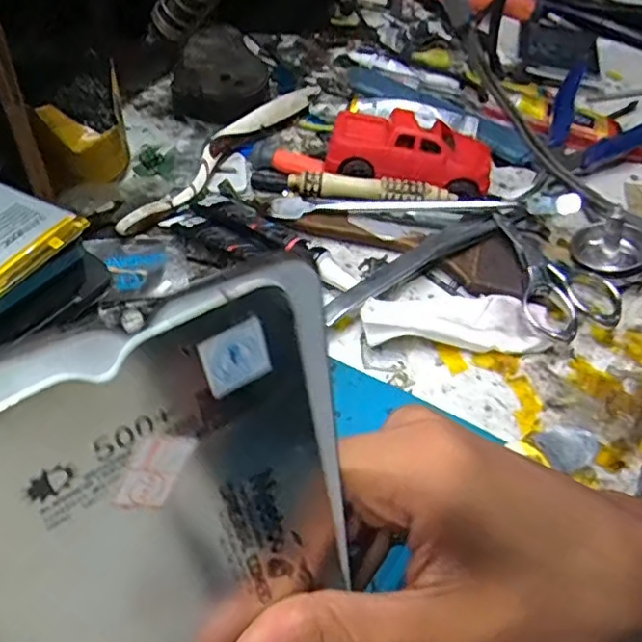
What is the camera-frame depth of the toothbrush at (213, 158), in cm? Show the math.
Edge pixels: (119, 235), (307, 86)
Real span across the view ≈ 14.4 cm
Apparent span = √((307 − 119)² + (235 − 86)²) = 240 px
Focal length ≈ 620 px
Distance = focal length × real span / apparent span = 620 × 14.4 / 240 = 37.2 cm
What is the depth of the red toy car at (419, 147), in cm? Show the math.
Edge pixels: (331, 135), (493, 164)
Real span across the view ≈ 9.5 cm
Apparent span = √((493 − 331)² + (164 − 135)²) = 165 px
Distance = focal length × real span / apparent span = 620 × 9.5 / 165 = 35.7 cm
